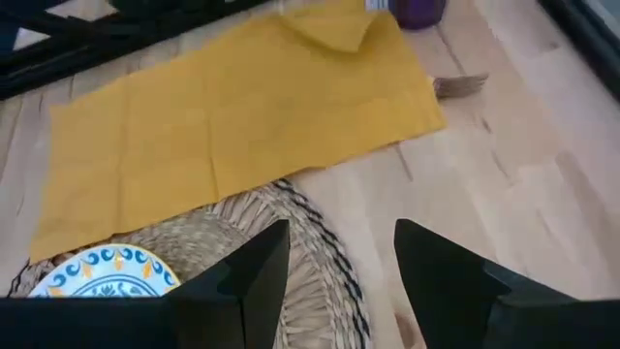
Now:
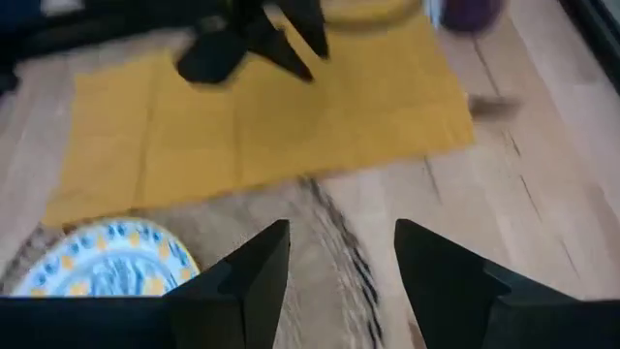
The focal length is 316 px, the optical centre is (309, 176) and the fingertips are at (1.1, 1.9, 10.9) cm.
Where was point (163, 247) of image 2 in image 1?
[146, 269]
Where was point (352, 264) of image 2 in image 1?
[333, 261]
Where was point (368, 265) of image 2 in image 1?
[349, 261]
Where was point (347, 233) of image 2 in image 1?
[325, 230]
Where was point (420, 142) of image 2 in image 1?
[390, 132]
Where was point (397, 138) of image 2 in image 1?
[367, 130]
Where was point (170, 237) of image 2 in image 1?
[153, 258]
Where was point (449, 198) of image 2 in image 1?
[423, 184]
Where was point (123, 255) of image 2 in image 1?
[109, 281]
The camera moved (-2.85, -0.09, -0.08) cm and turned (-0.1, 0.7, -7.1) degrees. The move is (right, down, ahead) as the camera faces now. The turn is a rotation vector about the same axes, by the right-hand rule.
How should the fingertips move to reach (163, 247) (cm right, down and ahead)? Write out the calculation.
Same point in image 1: (146, 269)
Lens distortion: small
Without the rotation = (146, 269) rotated by (0.1, -0.7, 7.1) degrees = (131, 248)
Disparity in x = 131 - 163 = -32 px
Pixels from centre = 131 - 309 = -178 px
Depth = (focal length · move right - pixels from centre · move ahead) / disparity = (316 · (-2.85) - (-178) · (-0.08)) / (-32) = (-900.6 - 14.24) / (-32) = -914.84 / (-32) = 28.6 cm
Right of the camera ≈ -13.4 cm
Down from the camera ≈ 6.5 cm
From the fingertips = (right, down, depth) - fingertips = (-13.4, 6.5, 28.6) - (1.1, 1.9, 10.9) = (-14.5, 4.6, 17.7) cm
Would the fingertips close on that exact spot? no
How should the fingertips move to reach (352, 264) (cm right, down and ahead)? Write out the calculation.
Same point in image 1: (333, 261)
Lens distortion: small
Without the rotation = (333, 261) rotated by (0.1, -0.7, 7.1) degrees = (318, 262)
Disparity in x = 318 - 352 = -34 px
Pixels from centre = 318 - 309 = 9 px
Depth = (focal length · move right - pixels from centre · move ahead) / disparity = (316 · (-2.85) - 9 · (-0.08)) / (-34) = (-900.6 - (-0.72)) / (-34) = -899.88 / (-34) = 26.5 cm
Right of the camera = (x - centre x) · depth / focal length = (352 - 309) · 26.5 / 316 = 3.6 cm
Down from the camera = (y - centre y) · depth / focal length = (264 - 176) · 26.5 / 316 = 7.4 cm
From the fingertips = (right, down, depth) - fingertips = (3.6, 7.4, 26.5) - (1.1, 1.9, 10.9) = (2.5, 5.5, 15.6) cm
Would the fingertips close on that exact spot? no
